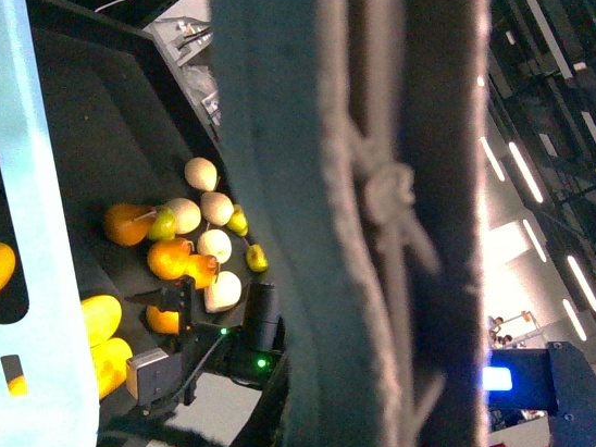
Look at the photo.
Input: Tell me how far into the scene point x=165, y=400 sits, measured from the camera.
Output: 36.7 centimeters
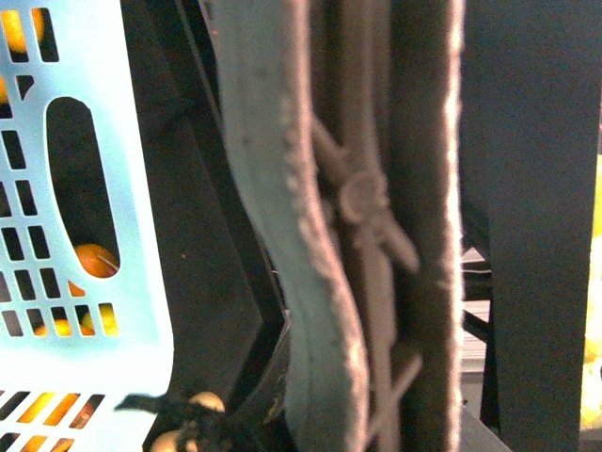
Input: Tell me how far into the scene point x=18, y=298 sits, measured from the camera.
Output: 22.4 centimeters
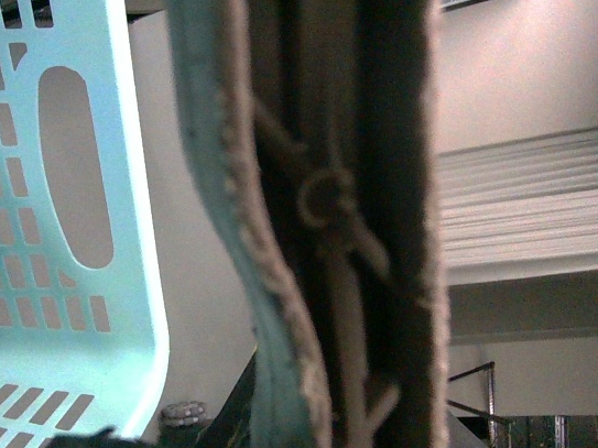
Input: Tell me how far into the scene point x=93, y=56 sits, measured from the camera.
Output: 20.1 centimeters
